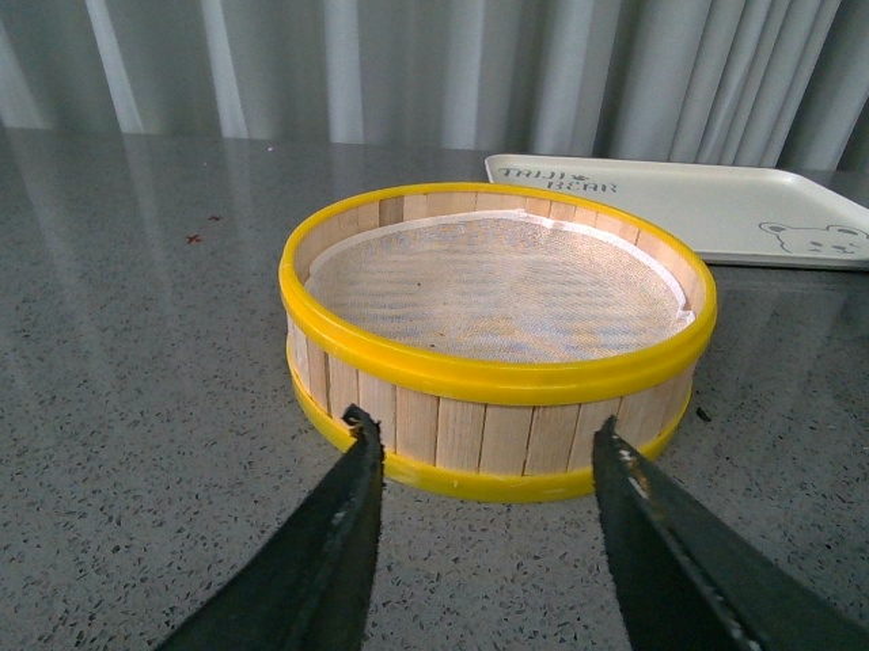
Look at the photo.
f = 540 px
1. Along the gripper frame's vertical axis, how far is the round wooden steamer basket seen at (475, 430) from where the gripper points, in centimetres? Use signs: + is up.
-6.4
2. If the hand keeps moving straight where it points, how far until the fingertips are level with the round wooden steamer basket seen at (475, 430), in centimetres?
8.0
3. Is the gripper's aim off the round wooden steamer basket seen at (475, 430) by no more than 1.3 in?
No.
